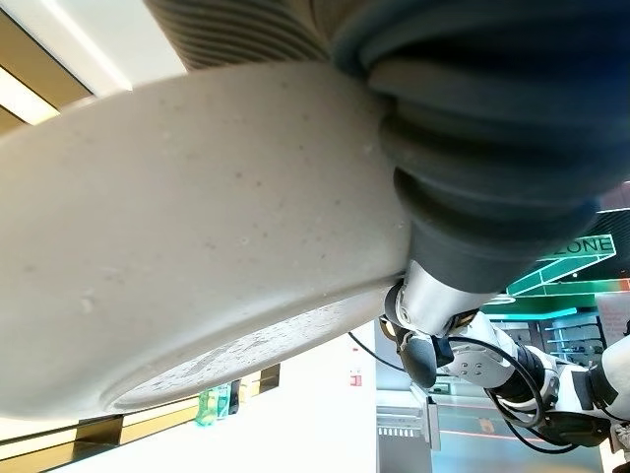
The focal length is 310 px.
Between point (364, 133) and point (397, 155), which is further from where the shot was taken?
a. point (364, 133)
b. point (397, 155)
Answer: a
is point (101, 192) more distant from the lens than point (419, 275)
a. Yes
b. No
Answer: b
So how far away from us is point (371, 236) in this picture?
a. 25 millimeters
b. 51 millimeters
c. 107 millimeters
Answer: c
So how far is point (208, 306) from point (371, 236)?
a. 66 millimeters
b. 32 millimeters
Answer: a
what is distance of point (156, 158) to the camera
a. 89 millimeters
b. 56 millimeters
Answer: a
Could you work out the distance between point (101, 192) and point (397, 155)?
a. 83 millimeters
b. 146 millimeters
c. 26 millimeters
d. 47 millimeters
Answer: a
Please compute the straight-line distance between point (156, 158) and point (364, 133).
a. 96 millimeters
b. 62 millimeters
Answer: b
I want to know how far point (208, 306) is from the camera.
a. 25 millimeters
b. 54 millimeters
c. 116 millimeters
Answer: c
